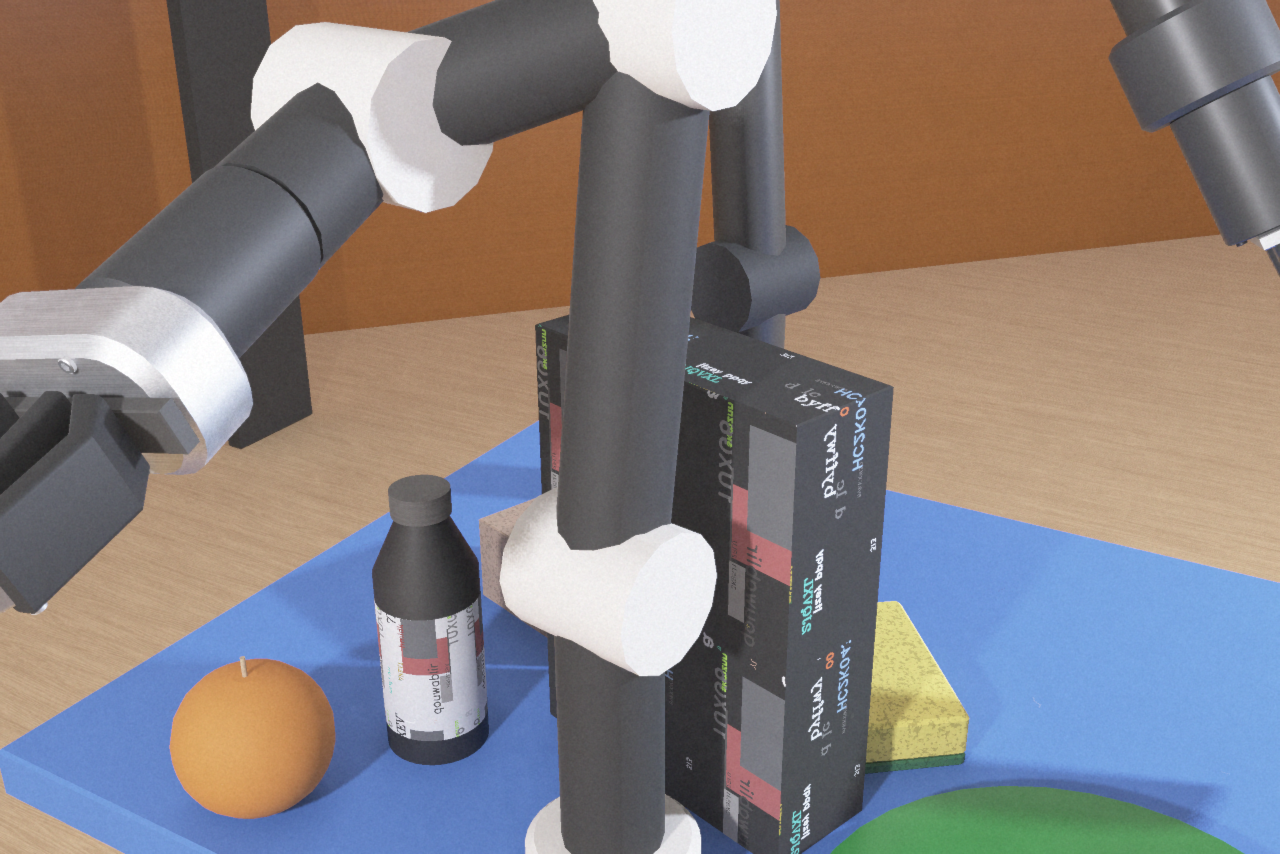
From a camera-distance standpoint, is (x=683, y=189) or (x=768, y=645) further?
(x=768, y=645)

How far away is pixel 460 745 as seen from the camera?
693 mm

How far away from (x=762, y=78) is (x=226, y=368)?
0.534 m

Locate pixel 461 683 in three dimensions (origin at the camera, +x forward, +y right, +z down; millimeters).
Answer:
(680, -89, 128)

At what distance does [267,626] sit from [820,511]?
40.0 cm

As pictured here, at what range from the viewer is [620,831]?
0.567 meters

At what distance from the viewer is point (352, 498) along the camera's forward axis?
272.4 cm

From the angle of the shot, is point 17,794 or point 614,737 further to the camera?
point 17,794

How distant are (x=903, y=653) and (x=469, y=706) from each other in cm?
23.2

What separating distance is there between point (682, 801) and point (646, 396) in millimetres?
253

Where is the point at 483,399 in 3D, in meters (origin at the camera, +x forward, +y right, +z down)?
(3.188, -0.365, -0.064)

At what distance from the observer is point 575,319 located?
1.641 feet

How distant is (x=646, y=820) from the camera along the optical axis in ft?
1.872

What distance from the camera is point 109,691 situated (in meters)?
0.754

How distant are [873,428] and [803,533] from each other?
0.054 m

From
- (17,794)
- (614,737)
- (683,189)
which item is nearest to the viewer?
(683,189)

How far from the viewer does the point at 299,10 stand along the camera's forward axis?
129.43 inches

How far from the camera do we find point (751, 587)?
0.579m

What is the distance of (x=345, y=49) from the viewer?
45.9cm

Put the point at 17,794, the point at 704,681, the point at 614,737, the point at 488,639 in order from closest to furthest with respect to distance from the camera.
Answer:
the point at 614,737
the point at 704,681
the point at 17,794
the point at 488,639

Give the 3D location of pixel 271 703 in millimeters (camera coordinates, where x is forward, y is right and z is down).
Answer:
(631, -170, 128)

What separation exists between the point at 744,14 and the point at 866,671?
30.5 centimetres

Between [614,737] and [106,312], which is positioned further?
[614,737]
